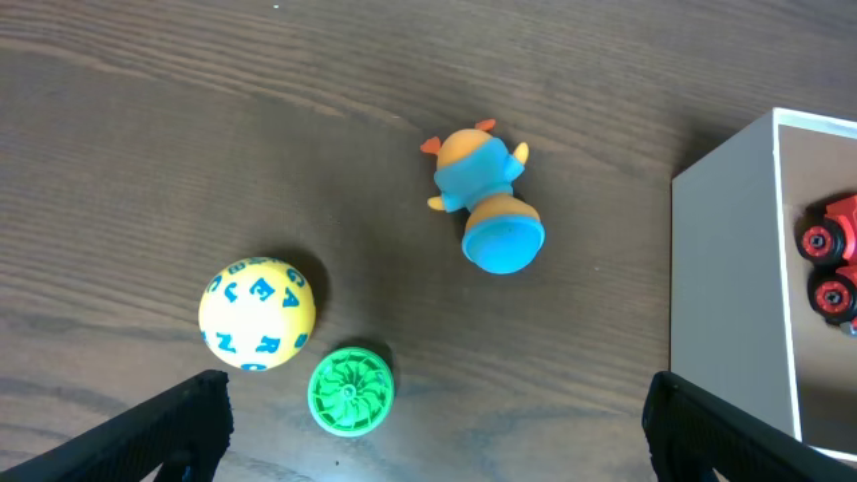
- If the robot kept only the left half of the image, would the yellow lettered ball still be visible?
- yes
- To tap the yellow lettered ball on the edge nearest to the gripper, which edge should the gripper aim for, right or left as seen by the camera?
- right
